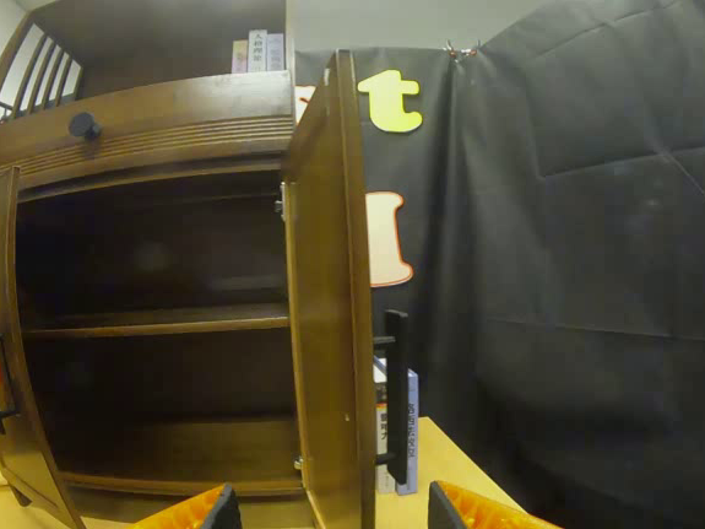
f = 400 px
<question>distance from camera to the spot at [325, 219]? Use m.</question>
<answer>0.267 m</answer>
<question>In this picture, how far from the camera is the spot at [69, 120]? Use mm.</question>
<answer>446 mm</answer>
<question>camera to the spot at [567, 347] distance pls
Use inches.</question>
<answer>29.1 in</answer>
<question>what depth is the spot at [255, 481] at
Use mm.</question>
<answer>486 mm</answer>
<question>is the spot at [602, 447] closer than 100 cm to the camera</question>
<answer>yes</answer>
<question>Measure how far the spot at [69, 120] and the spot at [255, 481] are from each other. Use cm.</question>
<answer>68.9 cm</answer>
